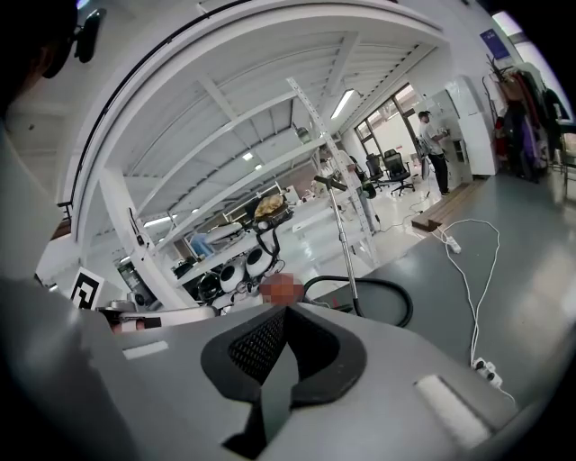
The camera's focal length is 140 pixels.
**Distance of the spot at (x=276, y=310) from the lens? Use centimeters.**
9.5 centimeters.

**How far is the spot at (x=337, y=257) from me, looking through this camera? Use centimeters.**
175.6 centimeters.

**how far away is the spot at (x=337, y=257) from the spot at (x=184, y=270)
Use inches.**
86.6 inches.

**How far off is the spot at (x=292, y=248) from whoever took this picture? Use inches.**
60.1 inches.

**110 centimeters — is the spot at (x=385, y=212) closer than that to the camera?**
No.

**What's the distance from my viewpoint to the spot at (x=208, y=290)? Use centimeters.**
135.2 centimeters.

